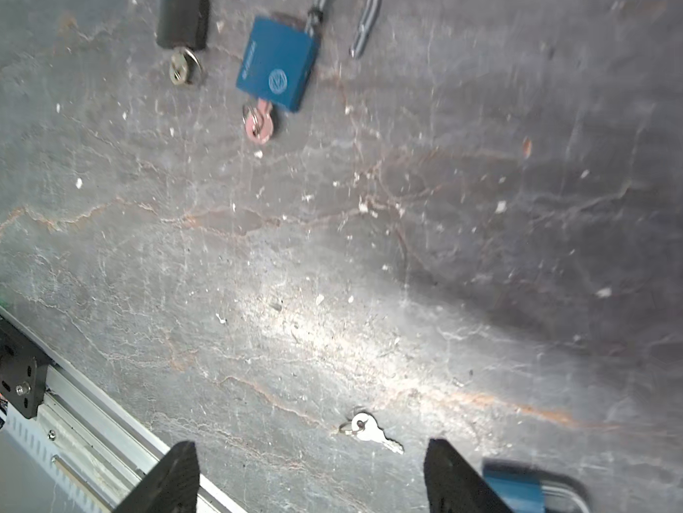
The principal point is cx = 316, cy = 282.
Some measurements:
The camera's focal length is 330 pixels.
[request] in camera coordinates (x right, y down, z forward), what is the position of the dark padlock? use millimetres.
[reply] (-80, -141, 200)
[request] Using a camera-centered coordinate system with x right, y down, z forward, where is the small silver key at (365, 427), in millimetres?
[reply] (30, 81, 190)
